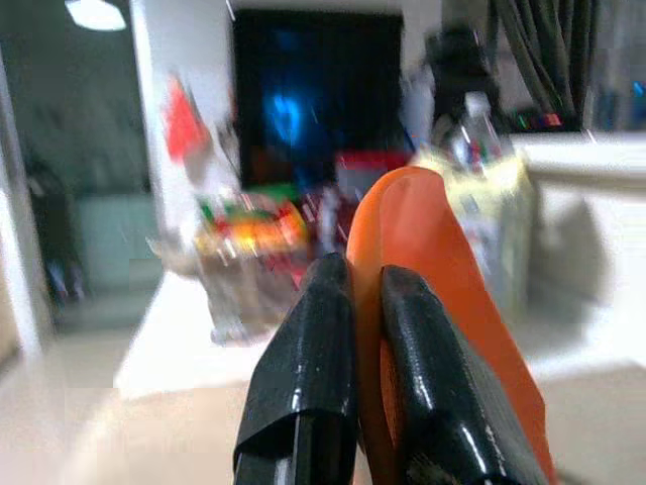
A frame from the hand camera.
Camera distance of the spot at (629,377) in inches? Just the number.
16.3
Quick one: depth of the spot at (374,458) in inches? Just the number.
2.6
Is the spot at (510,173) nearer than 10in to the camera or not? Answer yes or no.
No
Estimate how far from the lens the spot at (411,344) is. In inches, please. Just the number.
2.6
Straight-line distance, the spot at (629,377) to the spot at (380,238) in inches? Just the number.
17.7
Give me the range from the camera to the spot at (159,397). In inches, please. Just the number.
15.5
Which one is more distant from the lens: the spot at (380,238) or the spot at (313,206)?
spot at (313,206)
